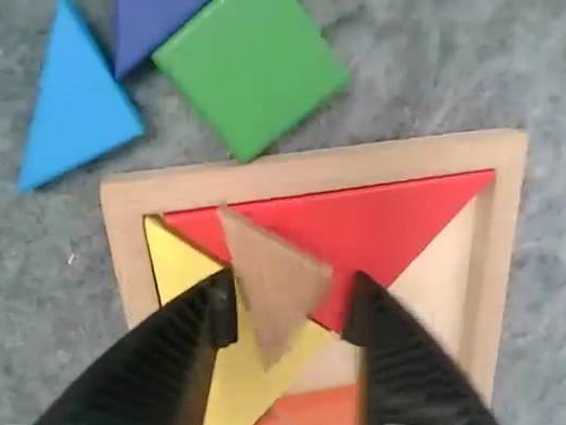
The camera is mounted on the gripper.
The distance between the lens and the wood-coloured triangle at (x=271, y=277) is 5.5 in.
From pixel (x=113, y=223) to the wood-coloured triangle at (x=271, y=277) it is 1.8 in.
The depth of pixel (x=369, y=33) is 5.4 in.
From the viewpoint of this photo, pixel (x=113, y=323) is 5.9 in away.
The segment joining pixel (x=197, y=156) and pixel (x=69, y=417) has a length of 3.0 in.
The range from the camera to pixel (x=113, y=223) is 5.1 in.
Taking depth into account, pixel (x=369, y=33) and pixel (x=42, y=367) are 5.5 in apart.
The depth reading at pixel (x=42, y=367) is 5.9 in.
